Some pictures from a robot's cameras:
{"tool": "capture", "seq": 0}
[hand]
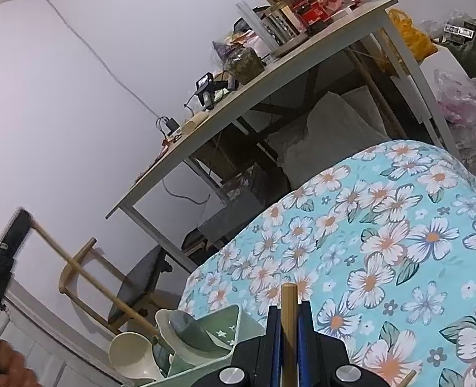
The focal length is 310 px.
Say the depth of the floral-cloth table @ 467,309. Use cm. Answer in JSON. {"answer_cm": 21.0}
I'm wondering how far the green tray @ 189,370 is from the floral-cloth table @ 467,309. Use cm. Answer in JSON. {"answer_cm": 25.2}
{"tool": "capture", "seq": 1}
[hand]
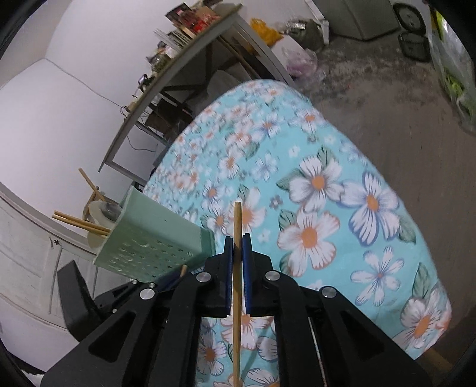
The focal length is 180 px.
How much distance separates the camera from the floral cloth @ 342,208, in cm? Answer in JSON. {"answer_cm": 15.8}
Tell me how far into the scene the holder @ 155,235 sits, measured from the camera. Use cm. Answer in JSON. {"answer_cm": 20.3}
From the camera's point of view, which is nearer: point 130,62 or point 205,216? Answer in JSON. {"answer": "point 205,216"}
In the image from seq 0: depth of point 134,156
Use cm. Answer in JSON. {"answer_cm": 214.4}
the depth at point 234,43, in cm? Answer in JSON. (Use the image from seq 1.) {"answer_cm": 124.3}
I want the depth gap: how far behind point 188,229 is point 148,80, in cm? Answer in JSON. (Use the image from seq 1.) {"answer_cm": 77.3}
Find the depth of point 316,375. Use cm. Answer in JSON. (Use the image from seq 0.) {"answer_cm": 7.2}
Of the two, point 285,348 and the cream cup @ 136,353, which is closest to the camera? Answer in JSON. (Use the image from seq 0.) {"answer": "point 285,348"}
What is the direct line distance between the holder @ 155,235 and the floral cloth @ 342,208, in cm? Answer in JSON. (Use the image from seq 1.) {"answer_cm": 21.0}
